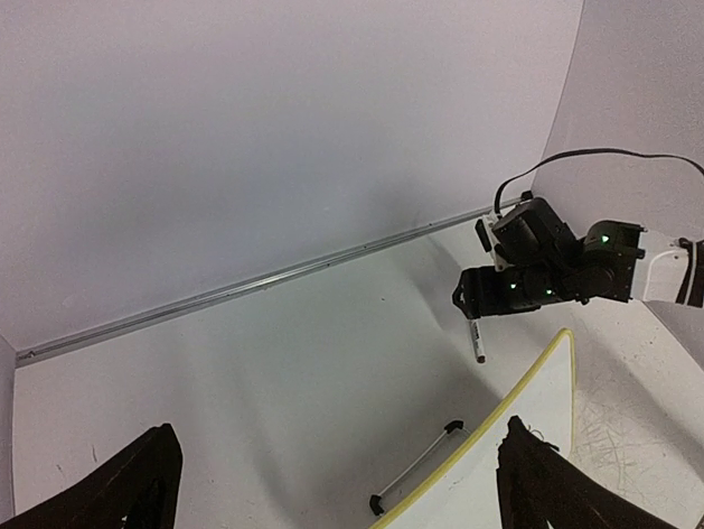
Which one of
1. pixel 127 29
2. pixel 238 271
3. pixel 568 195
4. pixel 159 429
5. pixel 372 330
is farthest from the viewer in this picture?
pixel 568 195

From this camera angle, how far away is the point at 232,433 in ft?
1.431

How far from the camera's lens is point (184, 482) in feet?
1.254

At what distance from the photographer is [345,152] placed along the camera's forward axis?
55.8cm

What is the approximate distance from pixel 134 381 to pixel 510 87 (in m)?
0.795

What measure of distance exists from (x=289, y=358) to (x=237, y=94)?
0.358m

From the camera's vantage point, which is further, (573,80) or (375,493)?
(573,80)

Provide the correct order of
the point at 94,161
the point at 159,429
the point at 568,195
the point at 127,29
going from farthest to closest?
the point at 568,195 → the point at 94,161 → the point at 127,29 → the point at 159,429

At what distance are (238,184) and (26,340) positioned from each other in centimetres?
47.8

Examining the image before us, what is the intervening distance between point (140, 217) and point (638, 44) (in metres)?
0.880

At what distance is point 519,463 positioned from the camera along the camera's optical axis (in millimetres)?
83

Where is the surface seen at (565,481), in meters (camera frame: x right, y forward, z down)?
(0.046, 0.064, 0.047)

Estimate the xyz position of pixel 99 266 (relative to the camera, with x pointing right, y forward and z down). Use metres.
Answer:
(-0.377, 0.483, 0.004)

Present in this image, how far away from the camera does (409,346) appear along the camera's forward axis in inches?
21.26

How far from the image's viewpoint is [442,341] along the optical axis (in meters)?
0.548

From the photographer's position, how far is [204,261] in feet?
1.873

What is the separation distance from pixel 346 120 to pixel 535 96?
418mm

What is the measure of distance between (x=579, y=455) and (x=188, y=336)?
59.0cm

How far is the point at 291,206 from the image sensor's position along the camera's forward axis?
582 mm

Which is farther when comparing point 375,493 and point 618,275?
point 375,493

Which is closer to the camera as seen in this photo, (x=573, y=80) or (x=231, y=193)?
(x=231, y=193)

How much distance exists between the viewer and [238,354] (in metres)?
0.519

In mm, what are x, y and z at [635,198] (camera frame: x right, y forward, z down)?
(559, 602, -126)
